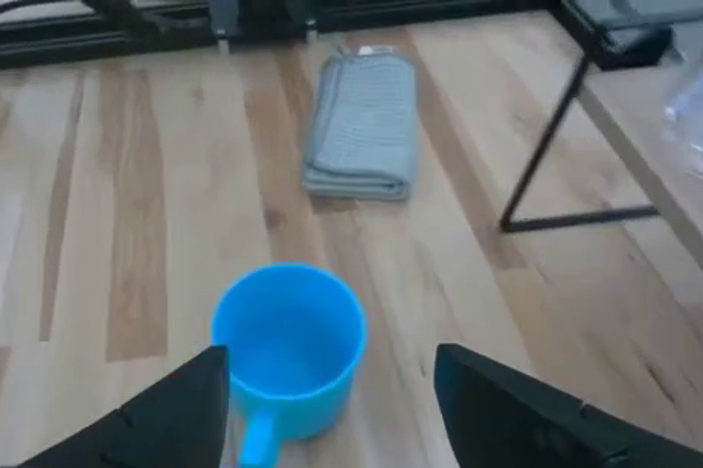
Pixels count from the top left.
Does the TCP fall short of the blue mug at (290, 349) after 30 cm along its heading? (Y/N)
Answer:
N.
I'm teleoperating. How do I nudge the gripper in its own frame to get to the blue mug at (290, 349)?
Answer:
0.7 cm to the left, 11.6 cm down, 21.5 cm forward.
